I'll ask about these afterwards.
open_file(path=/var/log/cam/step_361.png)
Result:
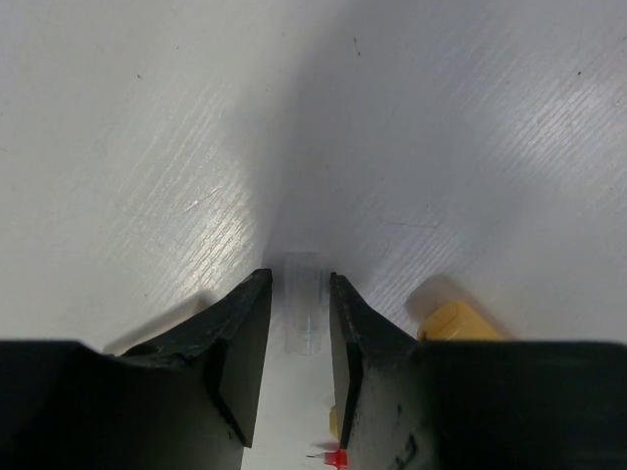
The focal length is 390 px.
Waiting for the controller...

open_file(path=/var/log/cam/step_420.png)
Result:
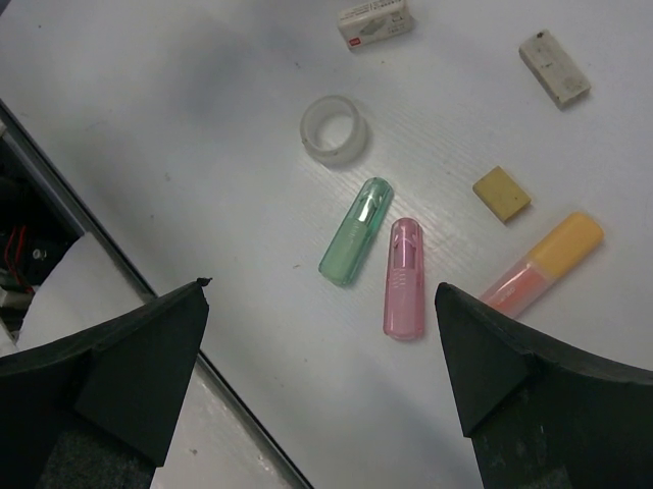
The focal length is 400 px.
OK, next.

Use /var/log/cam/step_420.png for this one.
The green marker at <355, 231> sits 0.295m from the camera.
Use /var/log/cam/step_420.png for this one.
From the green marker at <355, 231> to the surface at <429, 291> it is 0.068m.
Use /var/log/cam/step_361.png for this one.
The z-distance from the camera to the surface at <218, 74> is 0.126m.
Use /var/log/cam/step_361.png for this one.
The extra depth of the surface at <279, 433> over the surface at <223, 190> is 0.038m.
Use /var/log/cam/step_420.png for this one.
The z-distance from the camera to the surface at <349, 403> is 0.287m.
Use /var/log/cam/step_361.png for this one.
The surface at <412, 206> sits 0.140m from the camera.
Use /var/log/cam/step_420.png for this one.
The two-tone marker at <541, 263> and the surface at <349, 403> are 0.161m apart.
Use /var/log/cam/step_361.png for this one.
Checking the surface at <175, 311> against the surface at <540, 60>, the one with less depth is the surface at <540, 60>.
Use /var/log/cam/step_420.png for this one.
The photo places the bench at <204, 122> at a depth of 0.374m.
